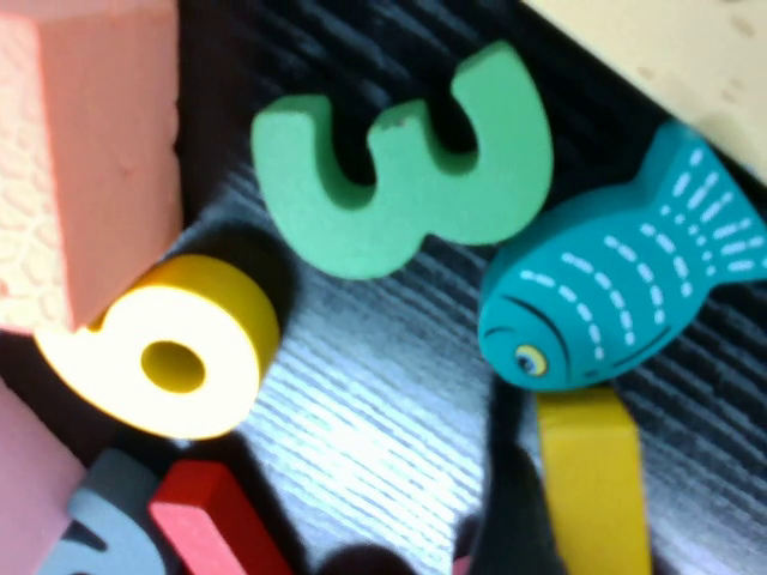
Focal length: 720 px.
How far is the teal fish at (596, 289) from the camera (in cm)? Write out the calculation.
True size: about 3.6 cm
Opposite edges: (493, 366), (737, 185)
Size in pixels = sqrt((737 - 493)^2 + (366 - 185)^2) = 304 px
Distance = focal length * true size / size in pixels = 720 * 3.6 / 304 = 8.5 cm
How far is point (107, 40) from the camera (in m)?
0.077
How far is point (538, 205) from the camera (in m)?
0.085
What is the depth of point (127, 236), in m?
0.088
